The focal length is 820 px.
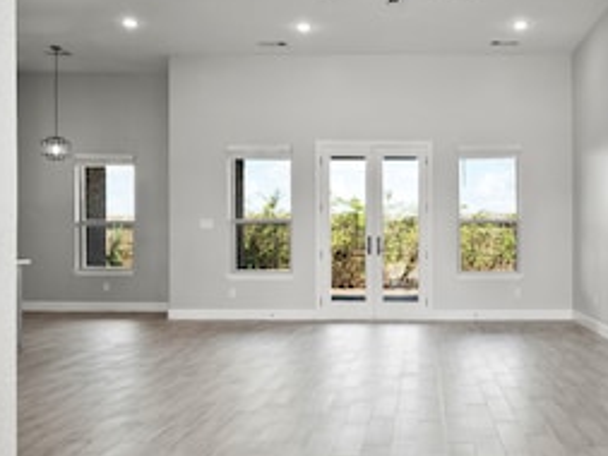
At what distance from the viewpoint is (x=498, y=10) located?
808 cm

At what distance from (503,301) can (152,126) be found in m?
5.54

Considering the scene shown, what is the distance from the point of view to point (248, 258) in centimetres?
1070

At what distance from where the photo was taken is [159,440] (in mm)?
4362

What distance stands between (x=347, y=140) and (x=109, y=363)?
4.44 m

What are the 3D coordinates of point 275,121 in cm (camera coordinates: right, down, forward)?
(-32, -135, 1054)

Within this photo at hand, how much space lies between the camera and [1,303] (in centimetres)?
234

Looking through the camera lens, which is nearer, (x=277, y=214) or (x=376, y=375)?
(x=376, y=375)

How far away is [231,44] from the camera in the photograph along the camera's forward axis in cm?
1004

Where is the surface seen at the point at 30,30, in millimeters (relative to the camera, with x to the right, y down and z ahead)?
(-2975, -2198, 9703)

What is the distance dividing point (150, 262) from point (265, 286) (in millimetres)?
2190

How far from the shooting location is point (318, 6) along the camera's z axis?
8.25 metres

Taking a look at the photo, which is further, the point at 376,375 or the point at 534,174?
the point at 534,174

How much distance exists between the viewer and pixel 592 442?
395 cm

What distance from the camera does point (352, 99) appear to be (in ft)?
34.0

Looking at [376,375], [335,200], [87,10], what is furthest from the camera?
[335,200]

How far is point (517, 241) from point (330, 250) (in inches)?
94.1

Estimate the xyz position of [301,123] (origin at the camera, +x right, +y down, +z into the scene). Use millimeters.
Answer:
(13, -1318, 10467)

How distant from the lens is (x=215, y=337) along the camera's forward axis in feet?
29.3

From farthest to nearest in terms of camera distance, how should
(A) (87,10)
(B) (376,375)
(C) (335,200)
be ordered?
(C) (335,200) → (A) (87,10) → (B) (376,375)

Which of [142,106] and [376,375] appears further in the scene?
[142,106]

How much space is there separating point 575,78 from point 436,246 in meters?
2.70

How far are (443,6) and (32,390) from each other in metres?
5.07
